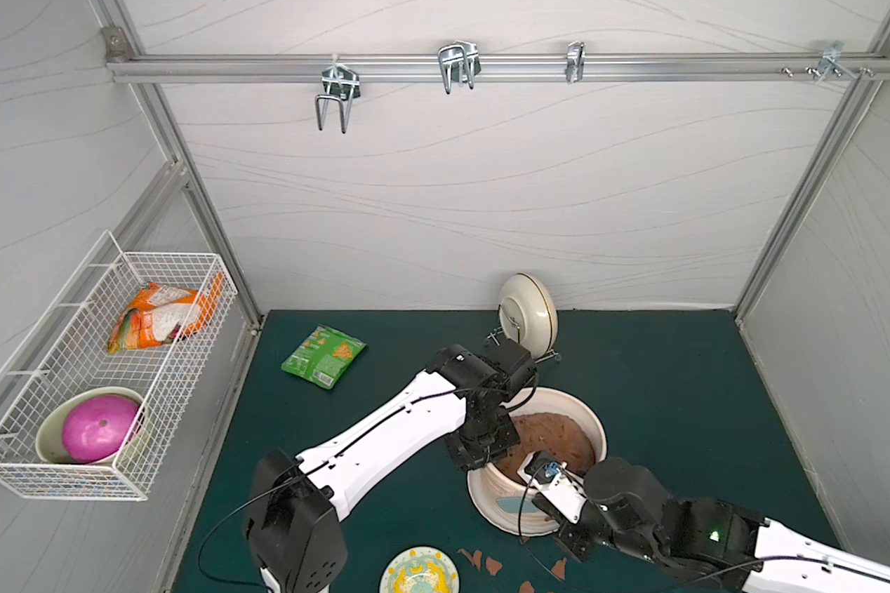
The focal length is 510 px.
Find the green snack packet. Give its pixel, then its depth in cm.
(325, 354), 112.0 cm
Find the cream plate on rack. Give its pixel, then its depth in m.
(526, 311), 1.011 m
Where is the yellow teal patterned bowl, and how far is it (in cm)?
(419, 586), 82.7 cm
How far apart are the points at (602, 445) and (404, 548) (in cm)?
35.4
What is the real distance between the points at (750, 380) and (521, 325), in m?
0.54
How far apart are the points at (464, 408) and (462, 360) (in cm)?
5.7
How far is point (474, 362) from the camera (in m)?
0.61
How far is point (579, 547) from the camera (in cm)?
63.1
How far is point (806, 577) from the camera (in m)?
0.47
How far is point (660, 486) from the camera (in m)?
0.54
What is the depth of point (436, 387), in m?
0.56
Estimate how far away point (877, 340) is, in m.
0.86
